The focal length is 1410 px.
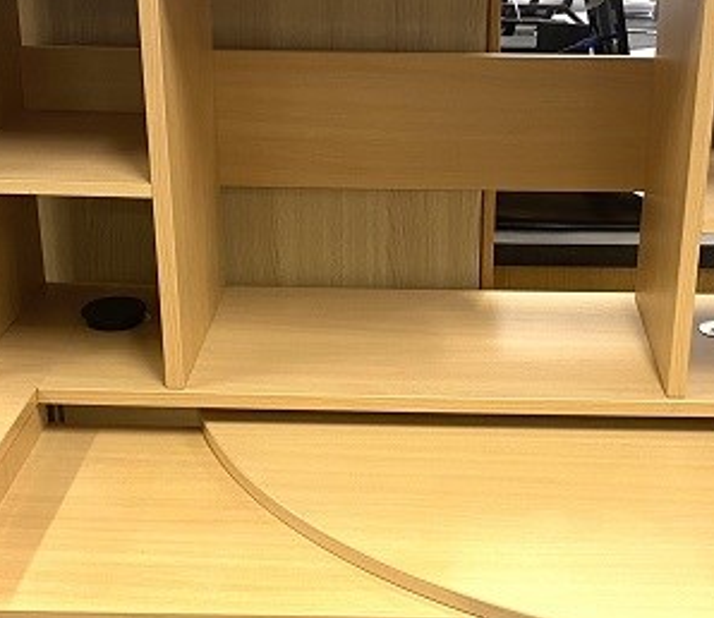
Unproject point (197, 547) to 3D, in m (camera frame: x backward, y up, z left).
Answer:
(-1.52, -0.26, 0.17)

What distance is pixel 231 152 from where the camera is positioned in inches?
74.7

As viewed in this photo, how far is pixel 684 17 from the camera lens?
5.34 ft

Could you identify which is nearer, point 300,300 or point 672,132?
point 672,132

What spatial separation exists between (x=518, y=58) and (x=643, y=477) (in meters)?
0.58

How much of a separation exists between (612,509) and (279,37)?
78cm

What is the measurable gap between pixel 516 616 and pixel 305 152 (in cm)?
77

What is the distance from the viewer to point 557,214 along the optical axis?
100 inches

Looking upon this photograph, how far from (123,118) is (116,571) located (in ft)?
2.16

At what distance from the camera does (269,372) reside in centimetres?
173

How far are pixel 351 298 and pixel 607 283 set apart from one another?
2.27 ft

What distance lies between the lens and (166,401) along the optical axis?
1683 millimetres

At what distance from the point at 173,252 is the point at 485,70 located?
0.51m

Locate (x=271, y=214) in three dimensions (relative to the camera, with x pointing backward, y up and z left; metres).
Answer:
(-1.99, 0.13, 0.12)

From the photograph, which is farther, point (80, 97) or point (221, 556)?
point (80, 97)

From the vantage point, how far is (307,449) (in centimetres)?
168

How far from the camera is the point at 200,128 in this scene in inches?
69.6

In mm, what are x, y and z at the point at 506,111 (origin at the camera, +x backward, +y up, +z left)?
(-1870, 259, -198)

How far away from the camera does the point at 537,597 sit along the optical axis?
137 centimetres

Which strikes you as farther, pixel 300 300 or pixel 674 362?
pixel 300 300

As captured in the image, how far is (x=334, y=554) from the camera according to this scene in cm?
149
